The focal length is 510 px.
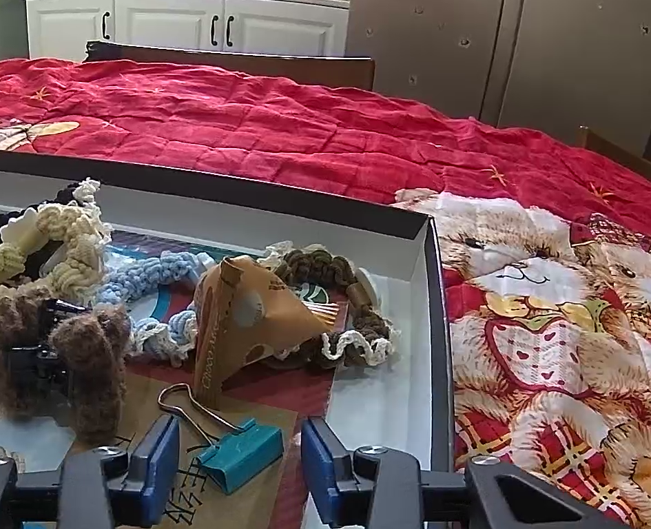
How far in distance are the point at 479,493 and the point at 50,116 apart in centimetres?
49.5

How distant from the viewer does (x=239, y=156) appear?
378 mm

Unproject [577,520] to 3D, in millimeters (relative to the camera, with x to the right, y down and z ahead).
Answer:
(43, 40, 69)

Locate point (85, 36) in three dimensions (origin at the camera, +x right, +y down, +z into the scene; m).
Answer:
(-0.894, -0.918, 1.710)

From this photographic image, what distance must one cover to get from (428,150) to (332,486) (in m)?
0.39

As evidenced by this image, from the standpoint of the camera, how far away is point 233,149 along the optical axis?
1.274 ft

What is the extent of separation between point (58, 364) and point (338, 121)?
388 mm

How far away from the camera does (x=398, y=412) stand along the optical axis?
18.7cm

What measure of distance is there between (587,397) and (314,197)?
169 millimetres

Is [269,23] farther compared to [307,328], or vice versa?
[269,23]

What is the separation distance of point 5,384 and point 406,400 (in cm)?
14.8

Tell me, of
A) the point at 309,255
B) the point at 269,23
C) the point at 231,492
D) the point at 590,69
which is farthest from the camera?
the point at 269,23

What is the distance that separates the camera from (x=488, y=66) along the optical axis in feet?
4.07

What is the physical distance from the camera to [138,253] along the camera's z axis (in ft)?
0.81

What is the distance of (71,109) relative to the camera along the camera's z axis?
44.6 cm

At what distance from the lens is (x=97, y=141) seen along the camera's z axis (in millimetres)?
379

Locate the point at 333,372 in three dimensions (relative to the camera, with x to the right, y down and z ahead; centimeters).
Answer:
(0.3, 4.3, 20.3)

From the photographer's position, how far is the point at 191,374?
19.0 cm

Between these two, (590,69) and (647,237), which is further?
(590,69)

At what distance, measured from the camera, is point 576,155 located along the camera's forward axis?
51.3 centimetres

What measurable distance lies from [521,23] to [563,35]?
0.12 m

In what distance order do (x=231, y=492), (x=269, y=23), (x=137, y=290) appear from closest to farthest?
(x=231, y=492), (x=137, y=290), (x=269, y=23)

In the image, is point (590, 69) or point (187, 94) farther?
point (590, 69)
